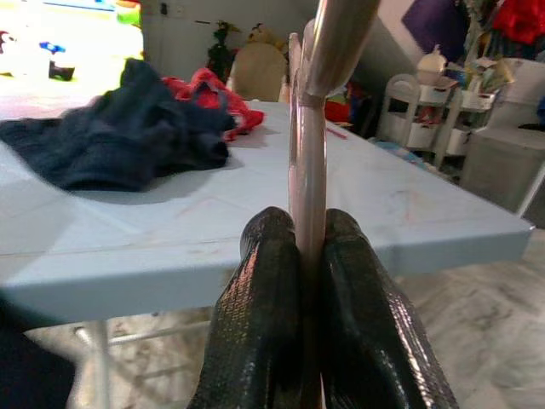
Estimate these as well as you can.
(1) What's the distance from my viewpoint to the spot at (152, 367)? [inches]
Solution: The camera is 38.0 in from the spot at (152, 367).
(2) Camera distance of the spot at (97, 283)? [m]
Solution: Somewhere near 0.244 m.
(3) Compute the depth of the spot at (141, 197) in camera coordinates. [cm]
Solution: Estimated at 36.0 cm.
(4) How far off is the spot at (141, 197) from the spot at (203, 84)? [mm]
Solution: About 332 mm.
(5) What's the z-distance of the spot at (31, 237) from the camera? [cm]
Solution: I'd estimate 27.6 cm.
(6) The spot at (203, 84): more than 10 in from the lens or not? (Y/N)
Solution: Y
